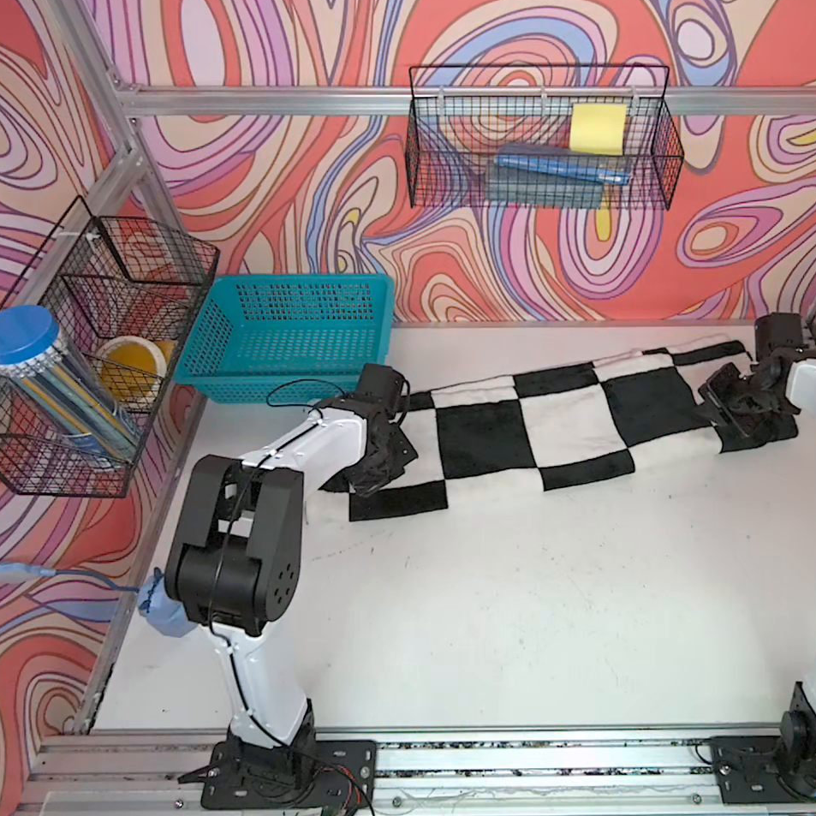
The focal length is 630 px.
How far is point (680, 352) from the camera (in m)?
1.159
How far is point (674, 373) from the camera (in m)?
1.125
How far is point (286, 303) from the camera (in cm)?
120.1
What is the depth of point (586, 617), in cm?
88.3
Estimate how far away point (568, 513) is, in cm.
98.3
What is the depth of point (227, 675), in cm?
57.1
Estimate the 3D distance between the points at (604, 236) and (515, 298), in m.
0.208
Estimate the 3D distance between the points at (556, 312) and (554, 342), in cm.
6.0
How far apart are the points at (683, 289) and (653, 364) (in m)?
0.188
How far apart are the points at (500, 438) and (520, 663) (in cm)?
35.1
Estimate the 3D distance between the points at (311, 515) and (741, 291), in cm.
89.3
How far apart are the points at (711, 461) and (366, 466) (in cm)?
56.2
